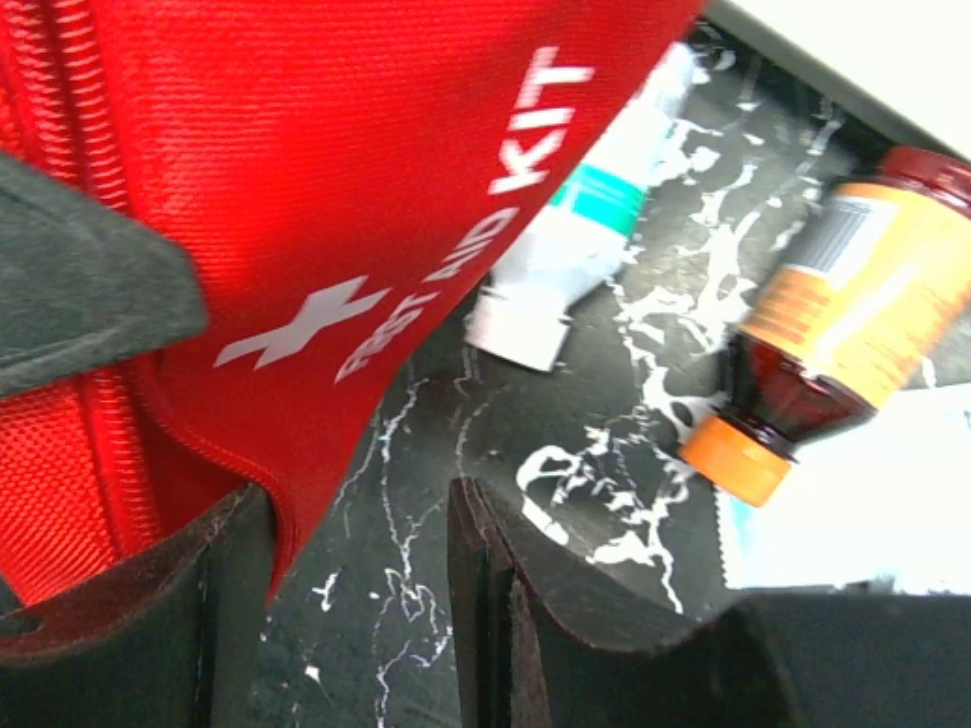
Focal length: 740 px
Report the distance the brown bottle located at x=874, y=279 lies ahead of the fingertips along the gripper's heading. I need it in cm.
5.7 centimeters

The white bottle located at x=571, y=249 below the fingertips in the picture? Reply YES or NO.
NO

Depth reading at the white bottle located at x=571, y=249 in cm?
21.0 centimeters

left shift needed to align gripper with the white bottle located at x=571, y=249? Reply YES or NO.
NO

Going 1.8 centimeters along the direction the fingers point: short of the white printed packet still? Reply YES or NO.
YES

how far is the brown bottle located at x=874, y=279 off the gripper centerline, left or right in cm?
12.8 centimeters right

